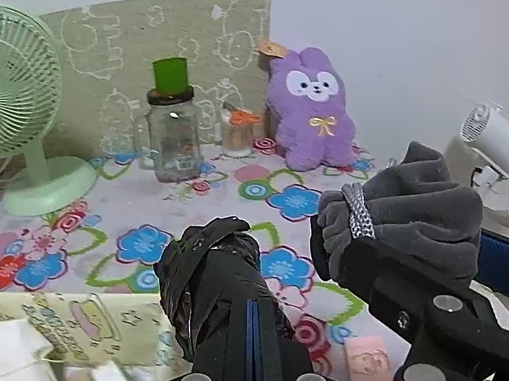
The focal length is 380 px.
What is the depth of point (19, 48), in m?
0.378
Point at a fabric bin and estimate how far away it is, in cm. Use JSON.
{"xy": [91, 330], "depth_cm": 27.3}
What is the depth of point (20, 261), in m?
0.444
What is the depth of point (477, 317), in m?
0.071
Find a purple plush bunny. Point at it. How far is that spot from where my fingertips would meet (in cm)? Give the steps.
Where the fingertips would meet: pixel (244, 307), depth ≈ 13.1 cm
Purple plush bunny: pixel (305, 92), depth ≈ 60.7 cm
Ahead = object depth - fingertip depth = 60.7 - 13.1 = 47.6 cm
Right of the fingertips ≈ 9.9 cm
Down from the fingertips ≈ -22.6 cm
Straight-line distance = √(ahead² + right² + down²) = √(47.6² + 9.9² + (-22.6)²) = 53.6 cm
